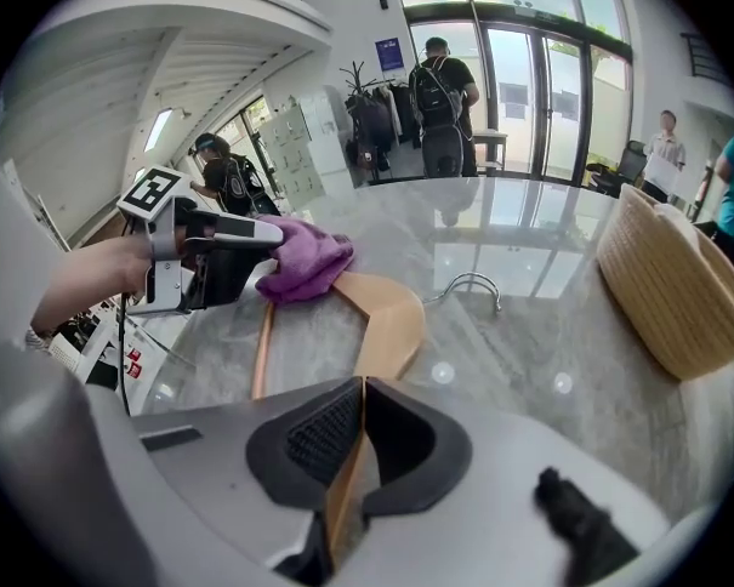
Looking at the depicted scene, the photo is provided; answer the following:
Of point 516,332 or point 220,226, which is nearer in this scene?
point 516,332

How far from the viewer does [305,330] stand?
6.56 inches

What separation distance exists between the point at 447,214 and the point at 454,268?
0.444 ft

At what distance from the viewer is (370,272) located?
20.6 cm

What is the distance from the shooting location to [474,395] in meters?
0.104

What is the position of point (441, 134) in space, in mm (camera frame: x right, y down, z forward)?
(534, -1138, 1010)

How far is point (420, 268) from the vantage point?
19.4cm

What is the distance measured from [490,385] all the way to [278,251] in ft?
0.761

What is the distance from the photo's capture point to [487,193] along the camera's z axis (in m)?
0.299

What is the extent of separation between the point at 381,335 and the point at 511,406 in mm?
102

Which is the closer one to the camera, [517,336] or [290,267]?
[517,336]

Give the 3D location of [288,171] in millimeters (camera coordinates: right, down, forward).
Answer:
(-1326, -2054, 2603)

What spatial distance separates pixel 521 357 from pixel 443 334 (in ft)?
0.202

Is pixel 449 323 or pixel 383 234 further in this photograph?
pixel 383 234

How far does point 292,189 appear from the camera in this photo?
2.877m

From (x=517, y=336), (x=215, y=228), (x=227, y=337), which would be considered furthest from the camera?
(x=227, y=337)

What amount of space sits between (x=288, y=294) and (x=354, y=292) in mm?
80

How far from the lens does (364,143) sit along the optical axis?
1755 mm

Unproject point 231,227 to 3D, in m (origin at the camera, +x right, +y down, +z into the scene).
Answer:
(-0.140, -0.068, 0.157)

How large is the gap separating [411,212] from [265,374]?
0.306m

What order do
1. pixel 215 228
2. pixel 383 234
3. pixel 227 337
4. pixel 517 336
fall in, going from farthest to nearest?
pixel 383 234 → pixel 227 337 → pixel 215 228 → pixel 517 336

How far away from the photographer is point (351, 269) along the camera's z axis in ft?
0.713

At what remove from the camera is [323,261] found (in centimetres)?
19.4
